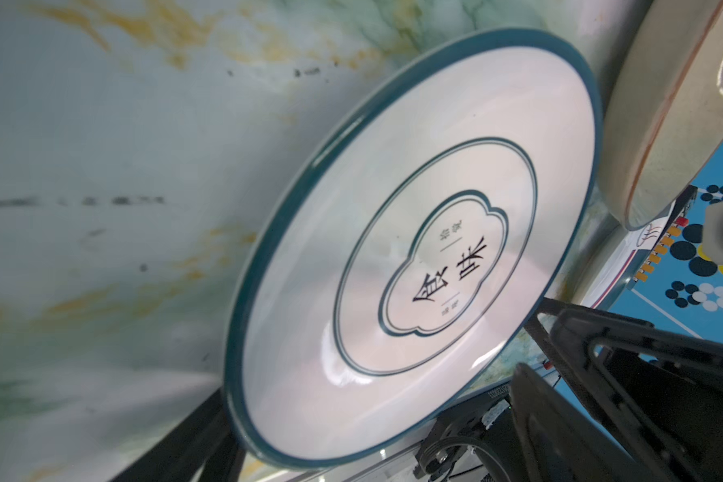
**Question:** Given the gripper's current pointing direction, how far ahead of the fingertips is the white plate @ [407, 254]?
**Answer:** 30mm

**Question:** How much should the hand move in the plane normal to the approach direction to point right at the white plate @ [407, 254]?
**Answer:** right 12mm, then up 29mm

